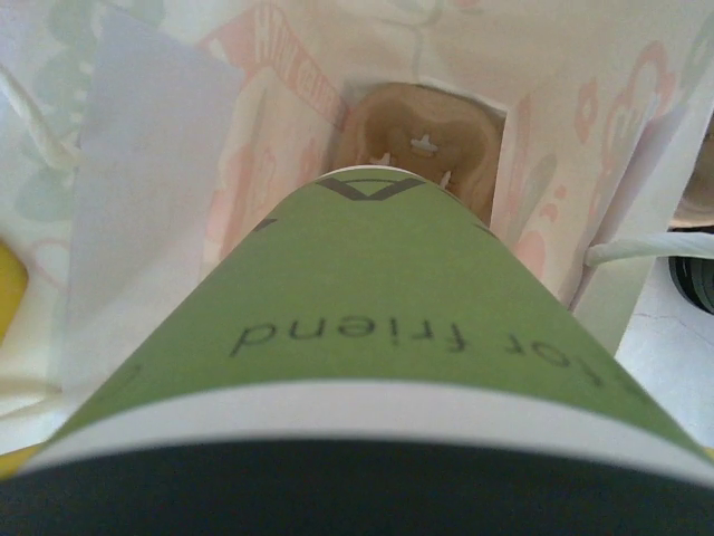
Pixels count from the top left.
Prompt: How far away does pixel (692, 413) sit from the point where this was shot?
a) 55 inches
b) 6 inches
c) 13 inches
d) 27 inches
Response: c

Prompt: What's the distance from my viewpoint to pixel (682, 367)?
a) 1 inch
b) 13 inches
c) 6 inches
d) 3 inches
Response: b

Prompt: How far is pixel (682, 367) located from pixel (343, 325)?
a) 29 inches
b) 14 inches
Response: b

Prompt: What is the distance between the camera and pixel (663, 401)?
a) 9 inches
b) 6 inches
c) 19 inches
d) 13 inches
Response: d

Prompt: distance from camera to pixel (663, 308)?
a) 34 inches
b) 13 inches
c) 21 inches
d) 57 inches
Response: b

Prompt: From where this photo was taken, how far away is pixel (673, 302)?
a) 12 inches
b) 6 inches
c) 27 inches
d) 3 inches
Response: a

